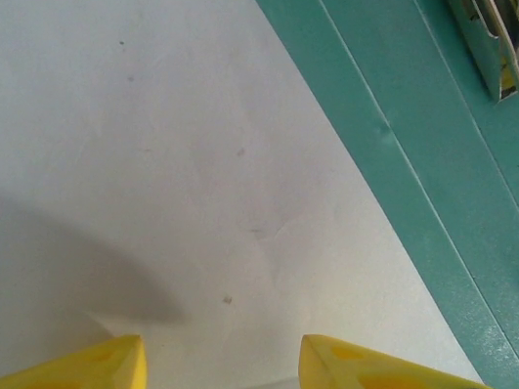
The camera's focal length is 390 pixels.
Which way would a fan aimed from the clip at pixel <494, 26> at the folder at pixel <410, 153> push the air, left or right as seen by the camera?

left

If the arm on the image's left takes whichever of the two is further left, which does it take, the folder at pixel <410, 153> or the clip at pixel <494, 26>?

the folder

